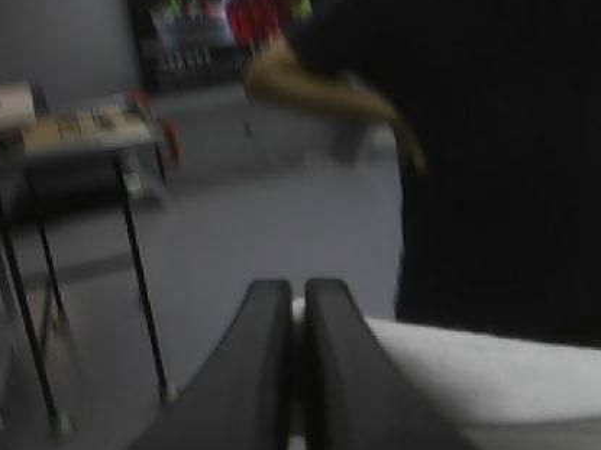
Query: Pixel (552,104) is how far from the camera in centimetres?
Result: 90.7 cm from the camera.
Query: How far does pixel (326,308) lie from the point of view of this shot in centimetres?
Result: About 10.5 cm from the camera.
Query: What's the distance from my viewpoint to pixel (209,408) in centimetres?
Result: Around 8.1 cm.
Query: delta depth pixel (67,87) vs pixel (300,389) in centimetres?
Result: 382.2 cm, approximately.
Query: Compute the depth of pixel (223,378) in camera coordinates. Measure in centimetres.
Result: Around 8.7 cm.
